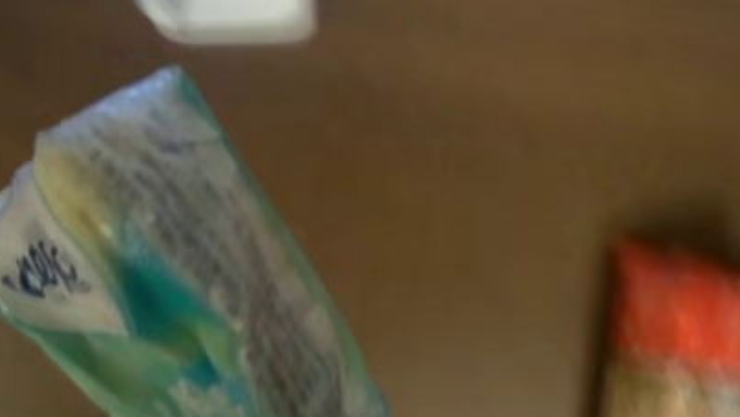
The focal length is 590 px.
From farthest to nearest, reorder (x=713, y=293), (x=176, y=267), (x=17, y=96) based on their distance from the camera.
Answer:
(x=17, y=96) > (x=713, y=293) > (x=176, y=267)

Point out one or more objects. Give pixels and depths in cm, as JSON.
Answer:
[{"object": "orange-topped packet", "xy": [698, 322], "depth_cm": 30.5}, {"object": "tissue pack", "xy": [169, 293], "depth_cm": 7.9}]

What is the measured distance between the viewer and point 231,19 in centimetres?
34.6

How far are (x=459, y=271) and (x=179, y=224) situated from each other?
277mm

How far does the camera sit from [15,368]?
31.9 cm

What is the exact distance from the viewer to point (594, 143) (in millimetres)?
356

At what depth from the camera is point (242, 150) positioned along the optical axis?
0.341m

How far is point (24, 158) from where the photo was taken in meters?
0.330

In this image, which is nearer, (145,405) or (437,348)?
(145,405)

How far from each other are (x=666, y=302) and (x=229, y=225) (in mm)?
293

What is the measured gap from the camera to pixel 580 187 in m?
0.353

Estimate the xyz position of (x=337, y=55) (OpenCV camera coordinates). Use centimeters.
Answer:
(-2.0, -8.8, 35.0)

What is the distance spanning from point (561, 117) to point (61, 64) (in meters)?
0.292

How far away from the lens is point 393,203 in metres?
0.344

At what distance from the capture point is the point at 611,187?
13.96 inches

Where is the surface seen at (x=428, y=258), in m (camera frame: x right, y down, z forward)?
(0.033, 0.029, 0.343)

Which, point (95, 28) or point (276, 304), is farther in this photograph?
point (95, 28)

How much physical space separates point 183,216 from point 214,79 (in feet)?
0.923
